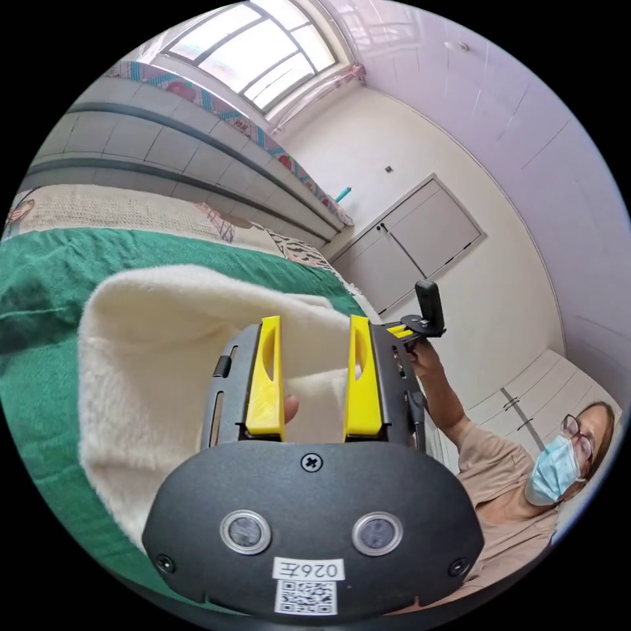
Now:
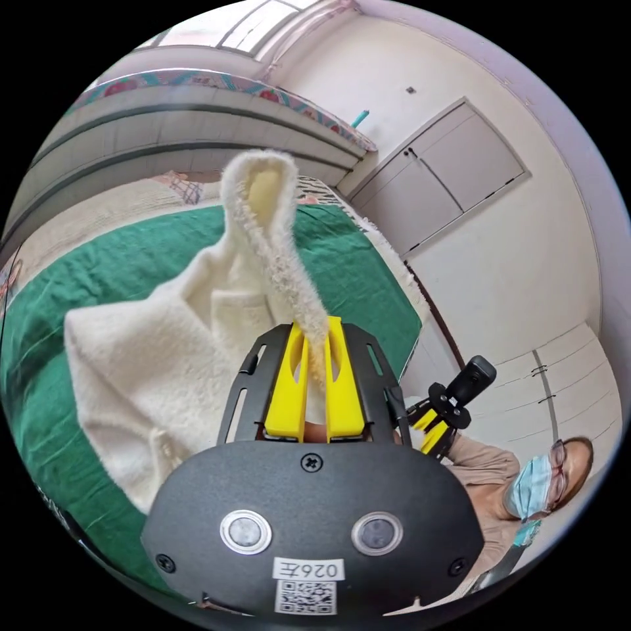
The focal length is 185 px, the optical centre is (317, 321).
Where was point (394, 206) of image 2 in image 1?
[365, 275]
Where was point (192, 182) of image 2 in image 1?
[225, 221]
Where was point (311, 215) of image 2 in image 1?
[318, 276]
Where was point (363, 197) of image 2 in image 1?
[338, 266]
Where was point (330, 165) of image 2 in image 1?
[314, 235]
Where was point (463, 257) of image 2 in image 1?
hidden
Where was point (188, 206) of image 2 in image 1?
[225, 242]
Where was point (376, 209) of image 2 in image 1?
[348, 278]
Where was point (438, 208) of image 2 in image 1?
[404, 276]
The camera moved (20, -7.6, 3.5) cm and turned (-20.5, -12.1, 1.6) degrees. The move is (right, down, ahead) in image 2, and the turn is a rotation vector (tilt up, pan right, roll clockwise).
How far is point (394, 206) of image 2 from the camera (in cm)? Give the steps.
Match in image 1: (365, 275)
Lens distortion: too large to triangulate
Depth by eye ≈ 212.1 cm
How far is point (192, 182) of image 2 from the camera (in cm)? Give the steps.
Match in image 1: (225, 221)
Lens distortion: too large to triangulate
Depth by eye ≈ 45.7 cm
